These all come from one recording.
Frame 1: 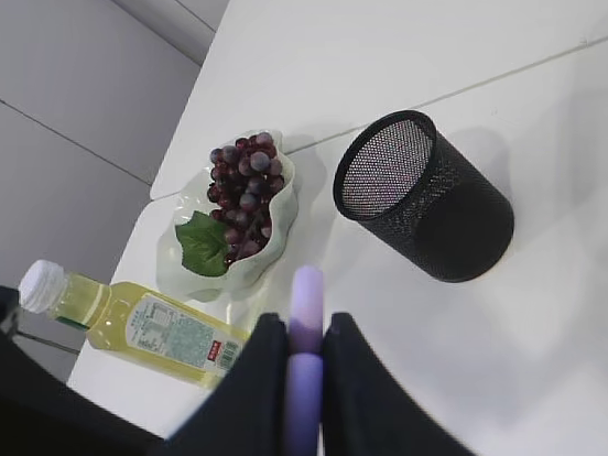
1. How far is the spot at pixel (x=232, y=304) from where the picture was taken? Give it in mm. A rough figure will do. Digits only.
583
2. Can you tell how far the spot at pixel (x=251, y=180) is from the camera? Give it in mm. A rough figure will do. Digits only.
536
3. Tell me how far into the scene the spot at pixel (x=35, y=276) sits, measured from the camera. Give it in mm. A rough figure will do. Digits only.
417
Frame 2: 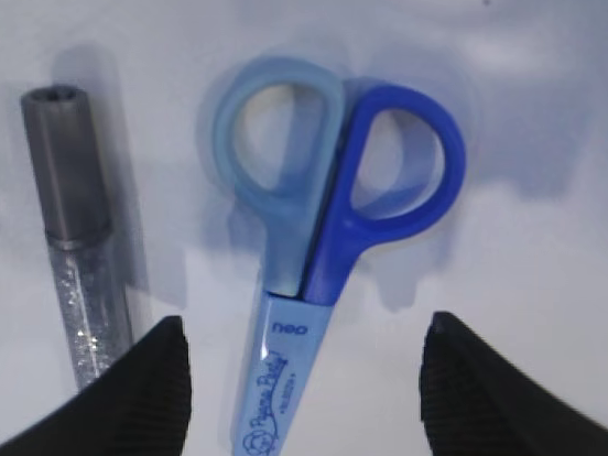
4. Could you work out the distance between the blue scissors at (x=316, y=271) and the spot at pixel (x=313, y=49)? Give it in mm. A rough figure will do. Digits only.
49
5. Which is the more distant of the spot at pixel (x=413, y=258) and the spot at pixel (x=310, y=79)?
spot at pixel (x=413, y=258)
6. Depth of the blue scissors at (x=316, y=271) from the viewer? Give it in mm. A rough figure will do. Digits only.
125
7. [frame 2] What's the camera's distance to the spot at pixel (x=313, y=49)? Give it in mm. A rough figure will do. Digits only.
107
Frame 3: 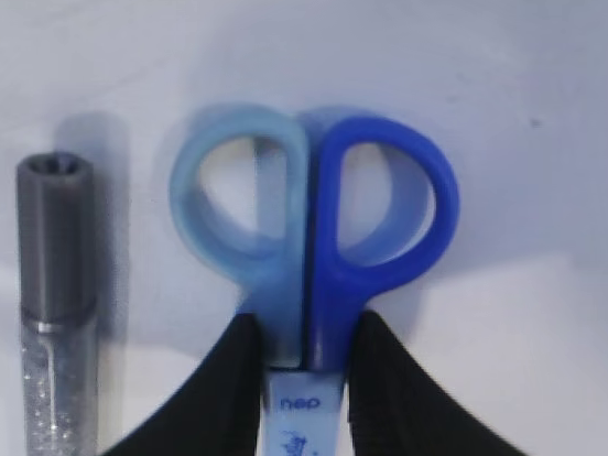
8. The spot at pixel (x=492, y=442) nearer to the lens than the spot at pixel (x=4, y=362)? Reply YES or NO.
YES
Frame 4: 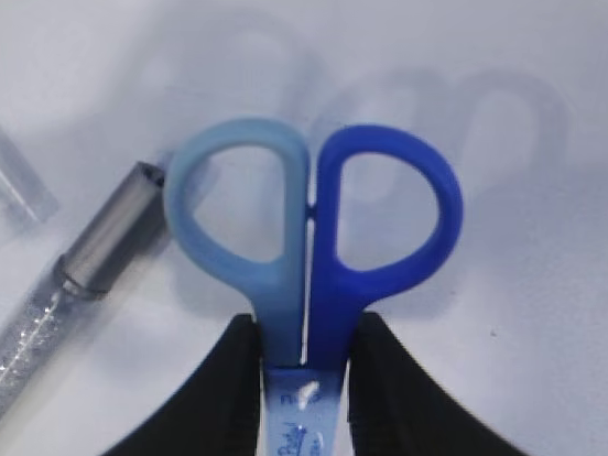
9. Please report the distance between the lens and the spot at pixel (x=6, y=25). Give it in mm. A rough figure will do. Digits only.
121
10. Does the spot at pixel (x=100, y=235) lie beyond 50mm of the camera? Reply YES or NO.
YES
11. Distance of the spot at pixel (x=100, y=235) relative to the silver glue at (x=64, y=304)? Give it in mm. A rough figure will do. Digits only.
18
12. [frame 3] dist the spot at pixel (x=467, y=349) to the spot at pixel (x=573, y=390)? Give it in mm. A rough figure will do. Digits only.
28
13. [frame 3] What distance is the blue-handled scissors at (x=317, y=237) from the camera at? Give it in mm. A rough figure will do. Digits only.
103
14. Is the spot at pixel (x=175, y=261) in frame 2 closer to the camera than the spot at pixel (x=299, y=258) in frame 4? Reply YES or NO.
NO
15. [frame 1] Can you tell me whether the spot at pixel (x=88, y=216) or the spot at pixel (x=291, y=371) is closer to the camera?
spot at pixel (x=291, y=371)
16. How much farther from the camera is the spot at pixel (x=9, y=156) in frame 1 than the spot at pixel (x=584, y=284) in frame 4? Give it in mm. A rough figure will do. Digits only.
961
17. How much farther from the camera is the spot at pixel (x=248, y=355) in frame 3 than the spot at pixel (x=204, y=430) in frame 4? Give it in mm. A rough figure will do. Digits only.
23
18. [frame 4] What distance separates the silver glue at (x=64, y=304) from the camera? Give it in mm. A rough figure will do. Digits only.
128
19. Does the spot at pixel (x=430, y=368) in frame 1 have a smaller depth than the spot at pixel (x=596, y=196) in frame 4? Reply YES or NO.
NO
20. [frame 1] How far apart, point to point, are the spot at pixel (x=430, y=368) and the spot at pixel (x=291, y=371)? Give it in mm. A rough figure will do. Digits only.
300
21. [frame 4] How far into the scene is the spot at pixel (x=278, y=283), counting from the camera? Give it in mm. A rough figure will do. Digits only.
109
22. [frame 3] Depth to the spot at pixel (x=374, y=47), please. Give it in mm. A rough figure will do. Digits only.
91
